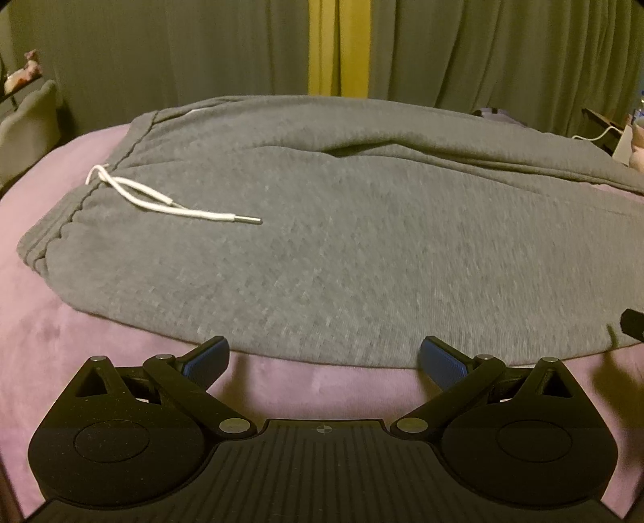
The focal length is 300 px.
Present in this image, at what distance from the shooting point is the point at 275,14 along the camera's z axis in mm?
695

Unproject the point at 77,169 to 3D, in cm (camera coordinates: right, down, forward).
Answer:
(-37.7, -14.9, 33.6)

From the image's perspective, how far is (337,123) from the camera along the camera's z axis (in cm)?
27.3

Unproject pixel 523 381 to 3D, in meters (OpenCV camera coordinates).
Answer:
(0.068, 0.039, 0.076)

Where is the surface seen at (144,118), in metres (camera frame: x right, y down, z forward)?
(-0.268, -0.225, 0.362)

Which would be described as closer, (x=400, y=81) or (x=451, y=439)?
(x=451, y=439)

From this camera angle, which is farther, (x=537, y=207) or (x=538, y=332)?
(x=537, y=207)

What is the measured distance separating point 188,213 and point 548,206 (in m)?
0.354

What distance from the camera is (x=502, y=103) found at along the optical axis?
2.973ft

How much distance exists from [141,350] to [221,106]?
1.074 feet

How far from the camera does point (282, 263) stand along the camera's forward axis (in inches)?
8.04

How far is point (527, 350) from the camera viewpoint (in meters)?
0.156

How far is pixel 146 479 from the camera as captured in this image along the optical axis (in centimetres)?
3.9

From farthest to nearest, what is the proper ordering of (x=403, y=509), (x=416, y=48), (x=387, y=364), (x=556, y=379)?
1. (x=416, y=48)
2. (x=387, y=364)
3. (x=556, y=379)
4. (x=403, y=509)

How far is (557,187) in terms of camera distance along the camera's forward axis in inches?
10.59

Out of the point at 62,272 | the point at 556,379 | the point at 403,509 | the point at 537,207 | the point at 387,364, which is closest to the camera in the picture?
the point at 403,509

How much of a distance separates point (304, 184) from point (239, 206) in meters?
0.058

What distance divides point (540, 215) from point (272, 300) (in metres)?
0.263

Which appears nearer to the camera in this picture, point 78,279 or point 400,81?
point 78,279

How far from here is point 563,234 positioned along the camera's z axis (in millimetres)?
217

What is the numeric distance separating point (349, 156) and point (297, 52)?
80.5cm

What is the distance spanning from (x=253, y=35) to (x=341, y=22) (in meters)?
0.290

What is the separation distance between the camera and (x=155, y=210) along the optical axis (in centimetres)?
24.1
